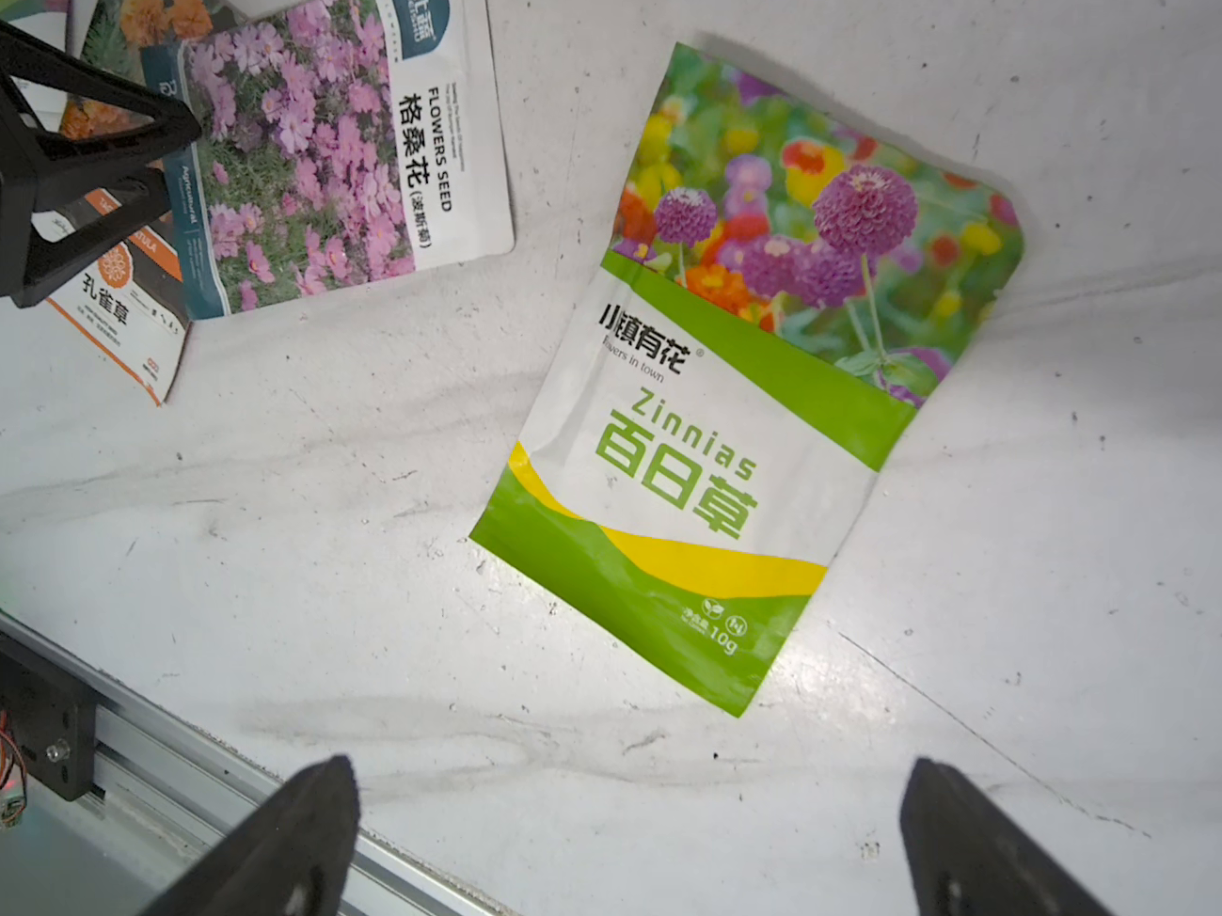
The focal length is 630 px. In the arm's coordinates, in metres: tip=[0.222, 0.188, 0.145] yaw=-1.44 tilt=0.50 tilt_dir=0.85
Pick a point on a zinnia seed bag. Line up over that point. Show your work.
Zinnia seed bag: pixel (805, 264)
Where the gripper would land: (765, 563)
Offset right in the picture: about 0.011 m
Offset up in the picture: about 0.091 m
Picture right, in the arm's axes = (cos(yaw), sin(yaw)) = (cos(-1.44), sin(-1.44)) = (0.130, -0.991)
Picture up, in the arm's axes = (-sin(yaw), cos(yaw)) = (0.991, 0.130)
Move = offset right * picture right + offset up * picture up = 0.011 * (0.130, -0.991) + 0.091 * (0.991, 0.130) = (0.092, 0.001) m
New position = tip + move = (0.222, 0.188) + (0.092, 0.001) = (0.314, 0.189) m
Length of the move = sqrt(0.092^2 + 0.001^2) = 0.092 m
Lined up already (within 0.02 m)? 0.092 >= 0.02, so no
